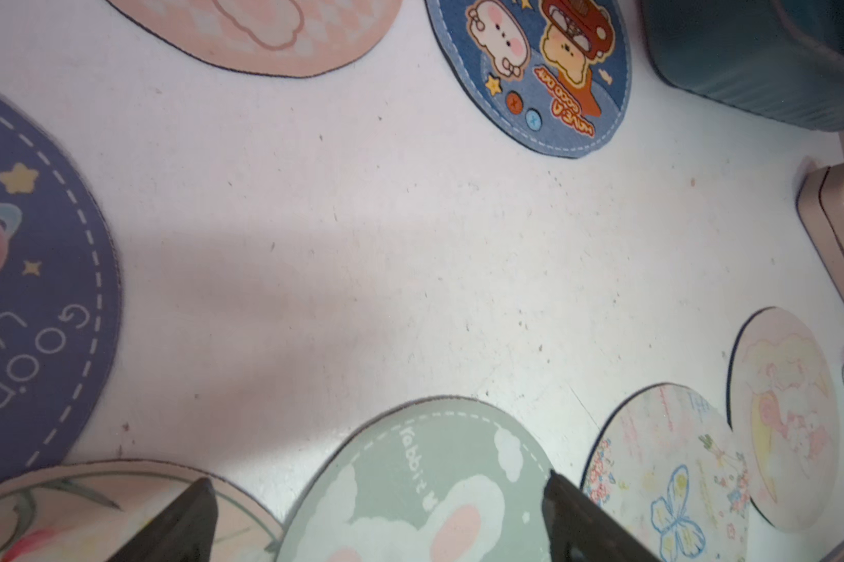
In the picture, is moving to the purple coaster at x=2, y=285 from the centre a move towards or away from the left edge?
Towards
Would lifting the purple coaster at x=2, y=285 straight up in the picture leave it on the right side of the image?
No
